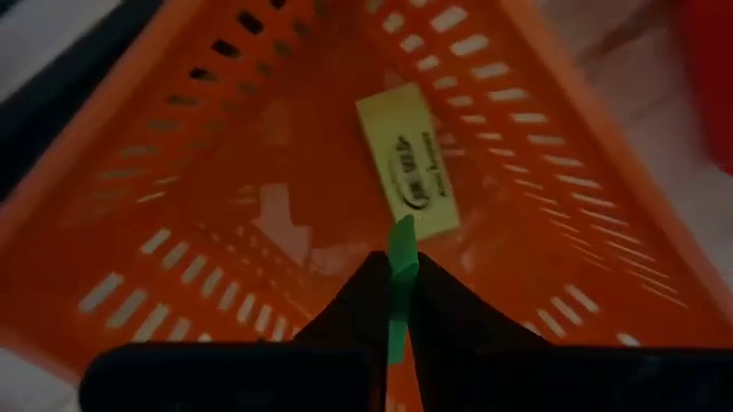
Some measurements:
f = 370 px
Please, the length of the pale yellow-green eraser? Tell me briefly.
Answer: The physical length of the pale yellow-green eraser comes to roughly 4.8 cm.
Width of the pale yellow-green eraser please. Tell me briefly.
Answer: To fit around the pale yellow-green eraser, the fingers should spread 2.0 cm.
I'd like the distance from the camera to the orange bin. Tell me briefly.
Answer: From where the picture was taken, the orange bin is about 12.0 cm away.
